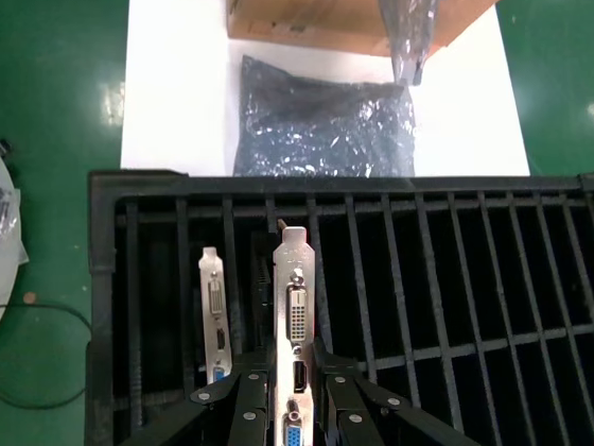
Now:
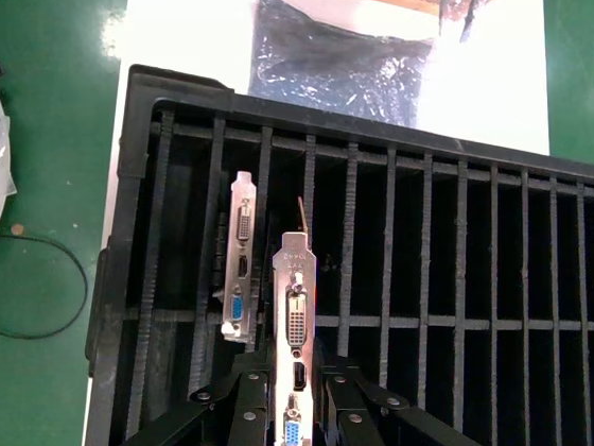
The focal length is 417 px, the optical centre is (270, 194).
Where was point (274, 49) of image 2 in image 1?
[259, 104]
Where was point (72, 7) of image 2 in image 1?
[73, 84]
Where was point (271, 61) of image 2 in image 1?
[257, 115]
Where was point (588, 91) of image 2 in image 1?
[569, 110]
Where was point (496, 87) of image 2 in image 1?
[470, 117]
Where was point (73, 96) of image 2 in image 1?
[78, 164]
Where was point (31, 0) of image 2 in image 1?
[35, 81]
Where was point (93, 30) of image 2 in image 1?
[94, 103]
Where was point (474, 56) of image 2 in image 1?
[445, 92]
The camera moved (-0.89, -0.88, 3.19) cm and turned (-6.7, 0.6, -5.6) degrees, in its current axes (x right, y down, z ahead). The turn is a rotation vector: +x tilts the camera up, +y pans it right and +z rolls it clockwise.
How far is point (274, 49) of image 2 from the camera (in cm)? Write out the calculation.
In image 1: (259, 104)
Lens distortion: small
Corrected for the turn = (259, 104) rotated by (6.7, -0.6, 5.6) degrees = (266, 51)
Disparity in x = 266 - 274 = -8 px, too small to triangulate
Depth ≈ 46.5 cm
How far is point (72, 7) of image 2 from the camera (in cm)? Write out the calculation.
In image 1: (73, 84)
Lens distortion: small
Corrected for the turn = (73, 84) rotated by (6.7, -0.6, 5.6) degrees = (74, 9)
Disparity in x = 74 - 72 = 2 px, too small to triangulate
Depth ≈ 102.1 cm
